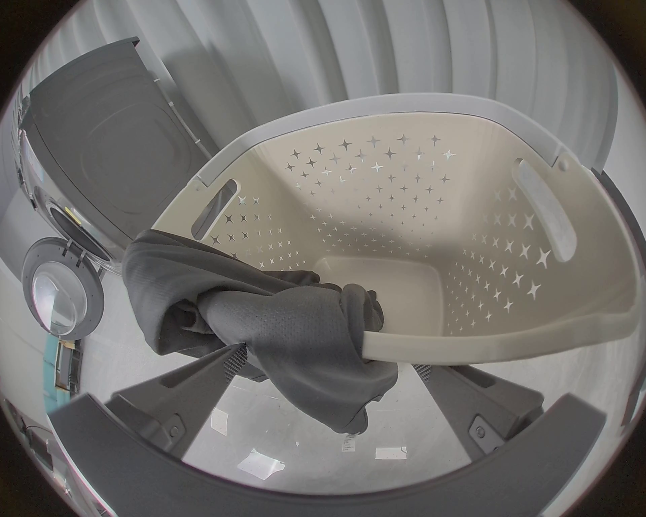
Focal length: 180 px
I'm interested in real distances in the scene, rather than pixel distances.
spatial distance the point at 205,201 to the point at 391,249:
37 cm.
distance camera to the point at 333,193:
30 cm.
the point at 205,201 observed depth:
20 cm.
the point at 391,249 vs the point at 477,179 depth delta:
21 cm.
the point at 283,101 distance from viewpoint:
49 cm.
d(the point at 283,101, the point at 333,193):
51 cm.
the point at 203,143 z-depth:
47 cm.
